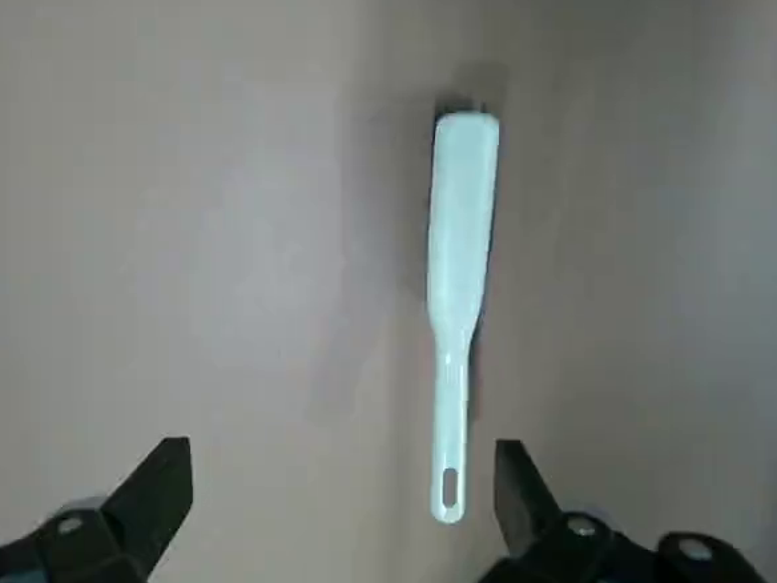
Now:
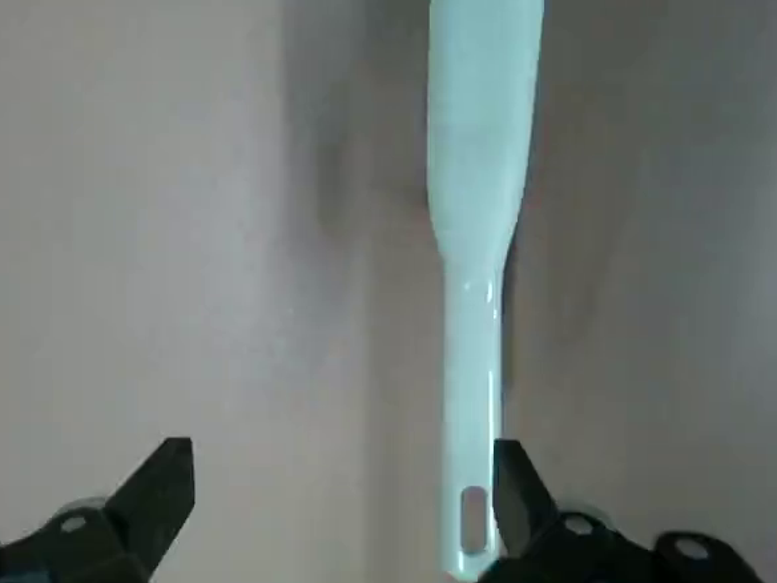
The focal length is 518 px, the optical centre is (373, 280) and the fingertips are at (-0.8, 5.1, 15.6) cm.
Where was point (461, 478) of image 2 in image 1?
[442, 463]
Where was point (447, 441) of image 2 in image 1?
[435, 444]
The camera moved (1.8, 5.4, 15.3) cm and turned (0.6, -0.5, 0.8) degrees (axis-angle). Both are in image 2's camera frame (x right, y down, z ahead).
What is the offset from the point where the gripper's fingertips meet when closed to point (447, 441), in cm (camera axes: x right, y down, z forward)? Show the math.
In image 1: (435, 444)
Lens distortion: small
With the camera's turn undone = (435, 444) rotated by (-0.6, 0.5, -0.8) degrees = (442, 449)
Shift in y = 449 - 441 = 8 px, too small to triangulate
Depth by eye: about 24.0 cm
Right of the camera = (x - centre x) * depth / focal length = (447 - 373) * 24.0 / 518 = 3.4 cm
Down from the camera = (y - centre y) * depth / focal length = (441 - 280) * 24.0 / 518 = 7.5 cm
From the fingertips = (right, down, depth) - fingertips = (3.4, 7.5, 24.0) - (-0.8, 5.1, 15.6) = (4.2, 2.4, 8.4) cm
Would closing now pinch that exact spot? no
